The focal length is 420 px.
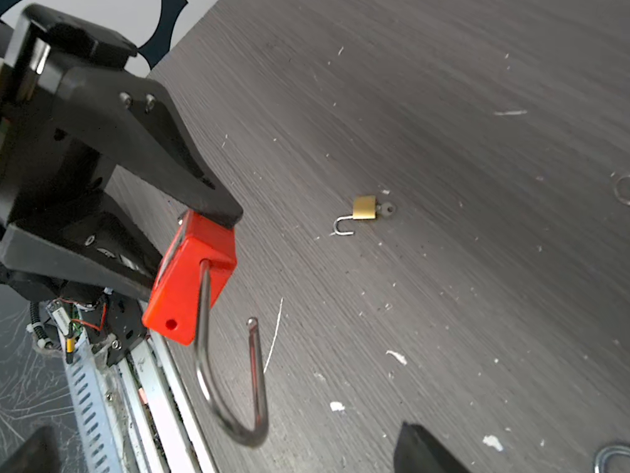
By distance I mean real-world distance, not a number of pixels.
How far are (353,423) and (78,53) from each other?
30.9cm

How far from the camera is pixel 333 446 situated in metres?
0.348

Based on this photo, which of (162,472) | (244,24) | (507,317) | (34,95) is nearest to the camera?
(34,95)

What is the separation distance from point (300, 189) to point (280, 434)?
212 millimetres

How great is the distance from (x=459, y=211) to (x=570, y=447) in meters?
0.162

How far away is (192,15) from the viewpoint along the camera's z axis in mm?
656

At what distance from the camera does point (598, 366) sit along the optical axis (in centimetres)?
31.8

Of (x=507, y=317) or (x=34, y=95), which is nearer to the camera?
(x=34, y=95)

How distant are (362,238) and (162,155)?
0.265 m

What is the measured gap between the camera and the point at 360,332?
370 mm

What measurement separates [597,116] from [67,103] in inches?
15.09

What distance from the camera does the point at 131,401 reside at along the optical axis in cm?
41.4

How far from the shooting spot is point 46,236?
155 mm

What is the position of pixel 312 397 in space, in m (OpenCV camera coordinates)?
(-0.006, 0.124, 0.365)

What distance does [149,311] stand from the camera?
0.147 m

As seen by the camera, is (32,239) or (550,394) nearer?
(32,239)

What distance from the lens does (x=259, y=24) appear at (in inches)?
21.45

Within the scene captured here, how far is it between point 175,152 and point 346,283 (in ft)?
0.774

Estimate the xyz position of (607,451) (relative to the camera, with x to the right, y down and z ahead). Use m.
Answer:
(0.167, 0.117, 0.299)

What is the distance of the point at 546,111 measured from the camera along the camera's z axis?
15.10 inches

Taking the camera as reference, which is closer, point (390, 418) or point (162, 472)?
point (390, 418)

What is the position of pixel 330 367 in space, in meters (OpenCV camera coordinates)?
(0.009, 0.101, 0.368)

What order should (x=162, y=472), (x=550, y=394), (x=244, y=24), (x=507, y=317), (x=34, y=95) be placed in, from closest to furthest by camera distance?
(x=34, y=95), (x=550, y=394), (x=507, y=317), (x=162, y=472), (x=244, y=24)
